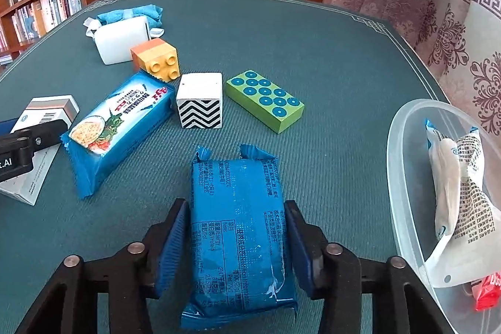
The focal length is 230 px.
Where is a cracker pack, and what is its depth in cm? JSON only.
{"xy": [119, 126], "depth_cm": 13.9}
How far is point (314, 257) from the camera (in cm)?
7.2
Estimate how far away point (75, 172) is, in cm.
12.7
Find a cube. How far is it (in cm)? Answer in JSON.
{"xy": [200, 100], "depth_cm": 14.6}
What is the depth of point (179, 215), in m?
0.102
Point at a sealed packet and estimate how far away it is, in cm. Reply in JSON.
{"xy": [239, 227], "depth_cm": 9.9}
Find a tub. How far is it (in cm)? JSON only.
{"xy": [403, 190], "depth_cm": 9.7}
